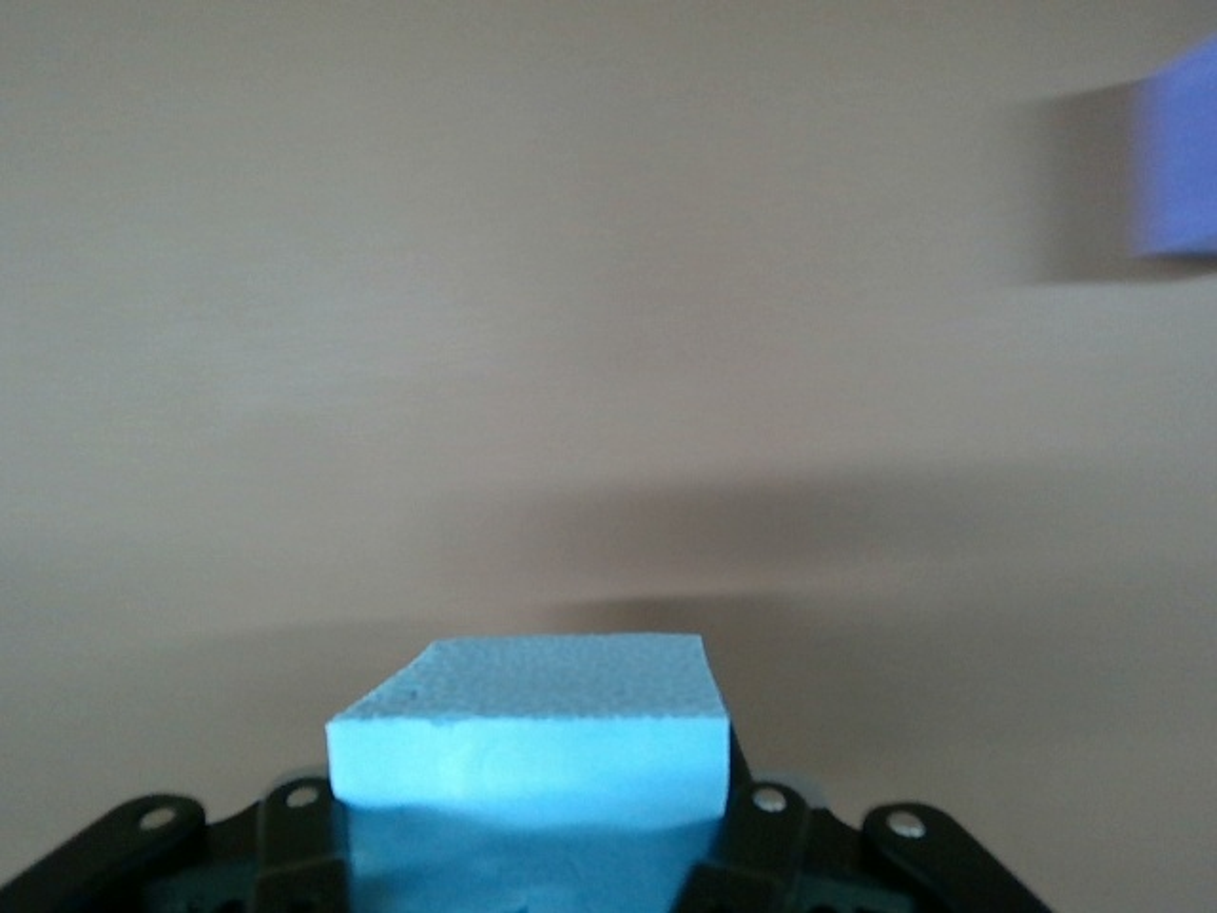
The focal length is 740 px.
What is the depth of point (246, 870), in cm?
10.5
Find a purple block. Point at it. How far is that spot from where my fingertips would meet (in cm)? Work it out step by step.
Where the fingertips would meet: at (564, 727), depth ≈ 16.4 cm
Purple block: at (1176, 124), depth ≈ 23.7 cm
Forward = object depth - fingertip depth = 23.7 - 16.4 = 7.3 cm
Right of the fingertips ≈ 19.3 cm
Down from the fingertips ≈ -16.8 cm
Straight-line distance = sqrt(forward^2 + right^2 + down^2) = sqrt(7.3^2 + 19.3^2 + (-16.8)^2) = 26.6 cm
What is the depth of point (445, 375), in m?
0.251
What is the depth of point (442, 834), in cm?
10.8
